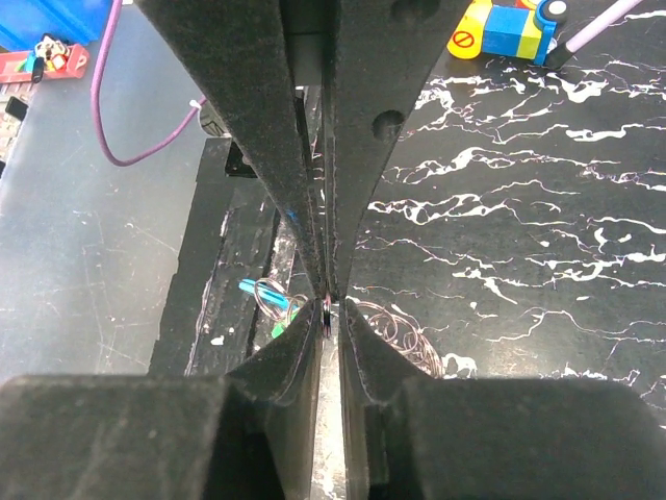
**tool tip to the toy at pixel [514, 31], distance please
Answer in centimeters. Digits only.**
41.0

